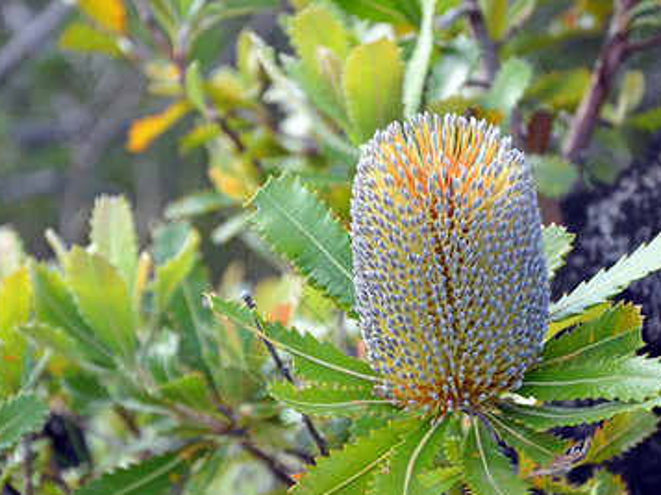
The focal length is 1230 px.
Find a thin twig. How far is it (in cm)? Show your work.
Location: (286, 375)
Endpoints: (243, 291), (324, 455)
Span in pixels = √((324 − 243)² + (455 − 291)²) = 183 px
Real span ≈ 7.9 cm
Distance from the camera = focal length × real span ÷ span in pixels = 1230 × 7.9 ÷ 183 = 53.1 cm
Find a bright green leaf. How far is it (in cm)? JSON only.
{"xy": [584, 412], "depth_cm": 46.1}
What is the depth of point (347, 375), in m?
0.495
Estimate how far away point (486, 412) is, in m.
0.493
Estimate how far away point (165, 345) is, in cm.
64.1
